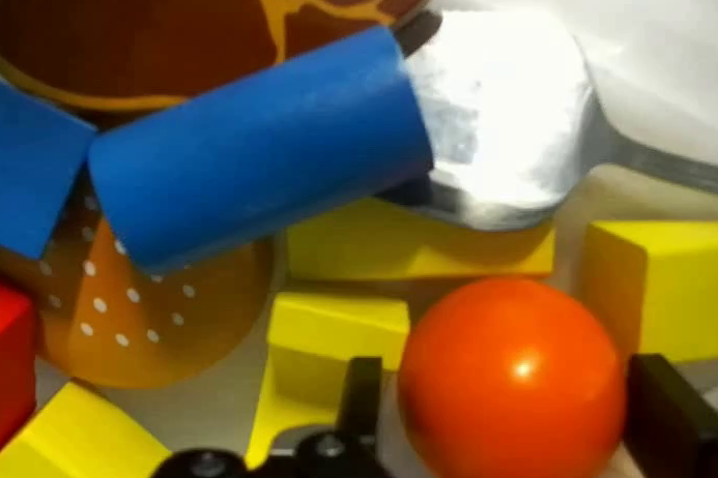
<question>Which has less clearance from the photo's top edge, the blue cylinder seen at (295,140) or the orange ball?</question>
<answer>the blue cylinder</answer>
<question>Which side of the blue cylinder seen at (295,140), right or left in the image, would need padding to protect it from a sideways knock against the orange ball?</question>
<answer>right</answer>
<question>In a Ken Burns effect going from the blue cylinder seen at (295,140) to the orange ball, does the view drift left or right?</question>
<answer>right</answer>
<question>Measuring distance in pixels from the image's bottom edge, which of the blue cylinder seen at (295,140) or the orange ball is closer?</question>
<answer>the orange ball</answer>
